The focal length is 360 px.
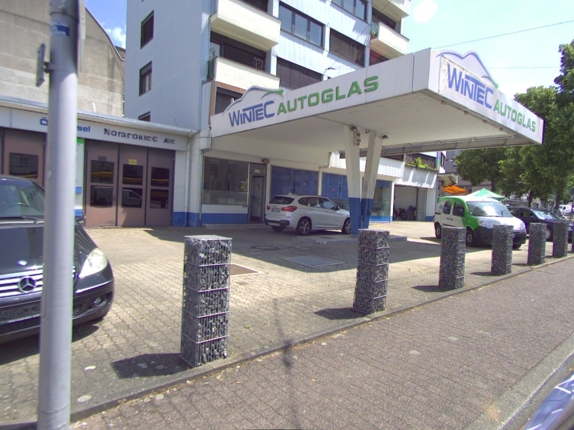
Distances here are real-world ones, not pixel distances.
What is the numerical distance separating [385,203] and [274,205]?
13.0m

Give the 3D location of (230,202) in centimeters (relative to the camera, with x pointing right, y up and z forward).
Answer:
(-257, 54, 1622)

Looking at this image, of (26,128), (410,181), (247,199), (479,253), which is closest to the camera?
(479,253)

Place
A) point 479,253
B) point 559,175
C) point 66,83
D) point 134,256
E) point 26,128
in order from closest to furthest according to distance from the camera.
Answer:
point 66,83, point 134,256, point 479,253, point 26,128, point 559,175

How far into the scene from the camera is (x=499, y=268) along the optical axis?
7671mm

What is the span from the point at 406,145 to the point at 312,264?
36.0ft

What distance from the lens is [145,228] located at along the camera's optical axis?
544 inches

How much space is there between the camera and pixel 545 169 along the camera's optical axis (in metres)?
25.6

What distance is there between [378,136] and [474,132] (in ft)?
11.2

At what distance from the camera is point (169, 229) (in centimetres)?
1417

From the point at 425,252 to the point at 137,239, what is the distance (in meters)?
8.61

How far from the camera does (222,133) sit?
528 inches

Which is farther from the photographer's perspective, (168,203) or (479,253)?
(168,203)

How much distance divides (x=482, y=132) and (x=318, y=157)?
7.94 m

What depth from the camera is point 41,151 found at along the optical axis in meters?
12.0

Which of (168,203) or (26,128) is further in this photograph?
(168,203)

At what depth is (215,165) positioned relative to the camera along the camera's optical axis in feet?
69.7

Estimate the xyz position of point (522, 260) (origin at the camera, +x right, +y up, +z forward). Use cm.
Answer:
(622, -116, 953)

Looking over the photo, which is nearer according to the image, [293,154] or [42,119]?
[42,119]

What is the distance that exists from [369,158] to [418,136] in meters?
2.50

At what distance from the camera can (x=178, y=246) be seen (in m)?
9.37

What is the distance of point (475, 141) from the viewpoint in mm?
14003

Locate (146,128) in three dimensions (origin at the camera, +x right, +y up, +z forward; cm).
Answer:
(-557, 328, 1396)
